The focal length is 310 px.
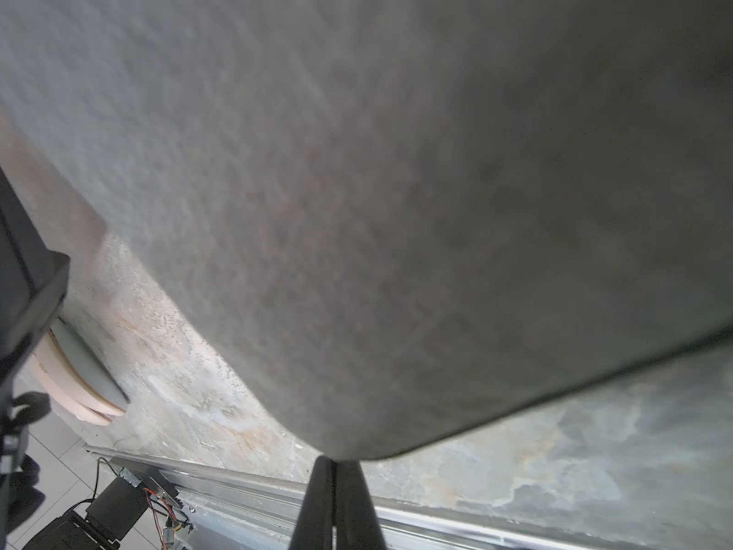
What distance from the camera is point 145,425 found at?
0.969 feet

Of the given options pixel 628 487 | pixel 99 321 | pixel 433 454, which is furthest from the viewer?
pixel 99 321

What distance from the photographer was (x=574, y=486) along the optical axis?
0.100 m

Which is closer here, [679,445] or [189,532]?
[679,445]

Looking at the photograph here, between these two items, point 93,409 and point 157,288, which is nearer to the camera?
point 157,288

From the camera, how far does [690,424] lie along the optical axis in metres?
0.076

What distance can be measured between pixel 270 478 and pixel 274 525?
4.02 inches

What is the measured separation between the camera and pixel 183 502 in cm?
36.8

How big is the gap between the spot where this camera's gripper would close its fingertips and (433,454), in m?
0.043

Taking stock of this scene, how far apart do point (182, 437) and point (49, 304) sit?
18.6cm

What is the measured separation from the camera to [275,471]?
201 mm

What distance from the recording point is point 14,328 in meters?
0.098

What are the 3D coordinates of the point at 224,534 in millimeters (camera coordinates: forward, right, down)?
(376, -185, 314)

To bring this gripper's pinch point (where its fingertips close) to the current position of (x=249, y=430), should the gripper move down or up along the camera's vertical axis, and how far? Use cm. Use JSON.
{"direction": "down", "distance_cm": 3.8}

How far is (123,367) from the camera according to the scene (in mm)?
227

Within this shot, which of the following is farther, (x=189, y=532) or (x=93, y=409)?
(x=189, y=532)

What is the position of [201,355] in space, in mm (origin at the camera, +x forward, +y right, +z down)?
(160, -91, 41)

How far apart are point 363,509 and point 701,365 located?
2.95 inches

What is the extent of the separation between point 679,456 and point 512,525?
6.6 cm

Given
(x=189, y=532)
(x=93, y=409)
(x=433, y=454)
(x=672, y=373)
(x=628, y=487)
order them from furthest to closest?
1. (x=189, y=532)
2. (x=93, y=409)
3. (x=433, y=454)
4. (x=628, y=487)
5. (x=672, y=373)

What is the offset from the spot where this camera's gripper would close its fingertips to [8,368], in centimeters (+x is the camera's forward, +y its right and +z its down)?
(1.0, -12.7, -2.0)

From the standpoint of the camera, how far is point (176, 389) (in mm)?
203

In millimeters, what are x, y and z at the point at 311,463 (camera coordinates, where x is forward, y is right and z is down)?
(168, -31, 99)

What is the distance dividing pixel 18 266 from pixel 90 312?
12.4cm

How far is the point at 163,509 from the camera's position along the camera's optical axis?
37.0 cm

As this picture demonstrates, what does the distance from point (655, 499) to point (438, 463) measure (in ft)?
0.200

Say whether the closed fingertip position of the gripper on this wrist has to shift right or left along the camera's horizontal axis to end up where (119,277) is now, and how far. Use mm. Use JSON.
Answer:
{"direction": "left", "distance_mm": 126}
